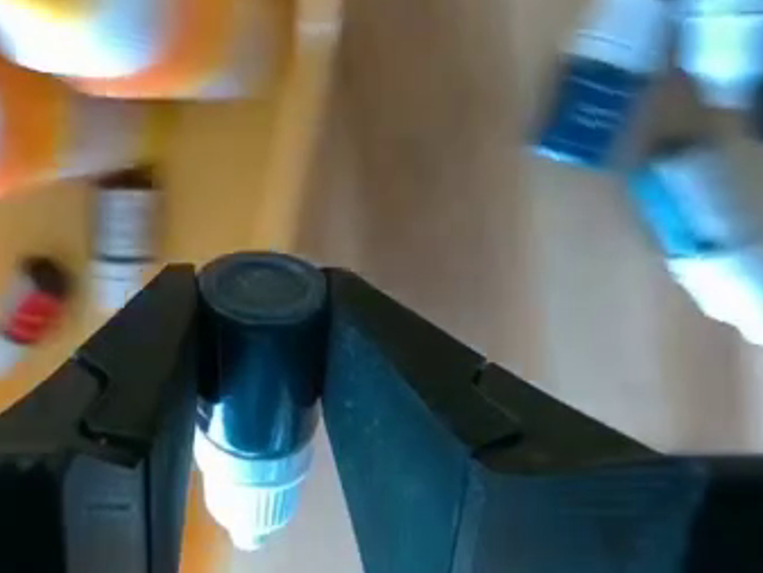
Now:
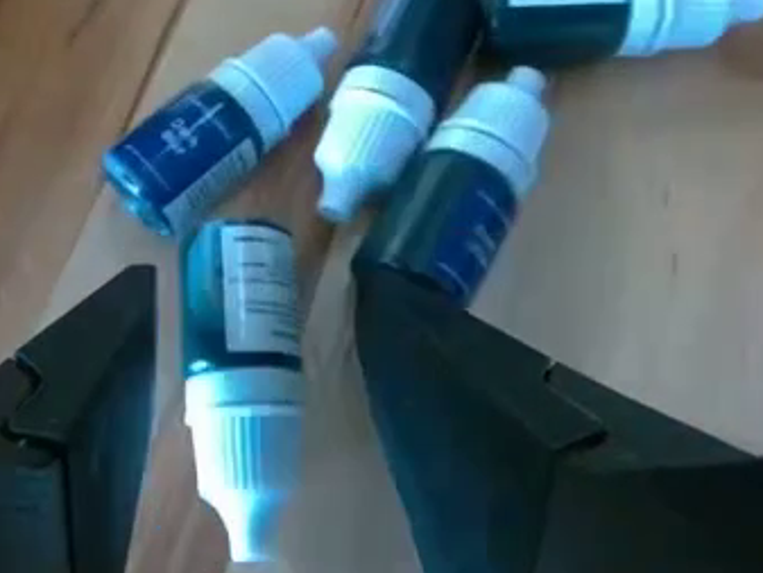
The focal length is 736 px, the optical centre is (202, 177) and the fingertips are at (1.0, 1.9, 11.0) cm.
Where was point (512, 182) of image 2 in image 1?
out of view
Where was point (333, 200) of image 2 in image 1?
[734, 100]
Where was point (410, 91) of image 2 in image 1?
out of view
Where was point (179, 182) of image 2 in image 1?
[613, 148]
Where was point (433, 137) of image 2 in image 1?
out of view
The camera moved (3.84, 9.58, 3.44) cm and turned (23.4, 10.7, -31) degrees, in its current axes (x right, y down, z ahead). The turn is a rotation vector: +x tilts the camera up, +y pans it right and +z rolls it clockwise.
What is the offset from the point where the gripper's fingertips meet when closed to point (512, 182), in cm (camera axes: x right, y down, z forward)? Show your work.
Match in image 1: out of view, so can't triangulate
Depth by eye ≈ 11.5 cm
Right of the camera = (x − centre x) × depth / focal length = (512 − 202) × 11.5 / 736 = 4.8 cm
Down from the camera = (y − centre y) × depth / focal length = (182 − 177) × 11.5 / 736 = 0.1 cm
From the fingertips = (right, down, depth) − fingertips = (4.8, 0.1, 11.5) − (1.0, 1.9, 11.0) = (3.8, -1.8, 0.5) cm
Would the fingertips close on that exact spot? maybe
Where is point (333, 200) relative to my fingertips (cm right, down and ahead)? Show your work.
Match in image 1: (734, 100)
Lens distortion: small
Corrected for the turn = (734, 100) rotated by (-23.4, -10.7, 31) degrees = (483, 644)
Shift in y = 644 − 200 = 444 px
Pixels from centre = 644 − 177 = 467 px
Depth = (focal length × move down − pixels from centre × move ahead) / shift = (736 × 9.58 − 467 × 3.44) / 444 = (7050.88 − 1606.48) / 444 = 5444.4 / 444 = 12.3 cm
Right of the camera = (x − centre x) × depth / focal length = (333 − 202) × 12.3 / 736 = 2.2 cm
Down from the camera = (y − centre y) × depth / focal length = (200 − 177) × 12.3 / 736 = 0.4 cm
From the fingertips = (right, down, depth) − fingertips = (2.2, 0.4, 12.3) − (1.0, 1.9, 11.0) = (1.2, -1.5, 1.3) cm
Would the fingertips close on that exact spot? no
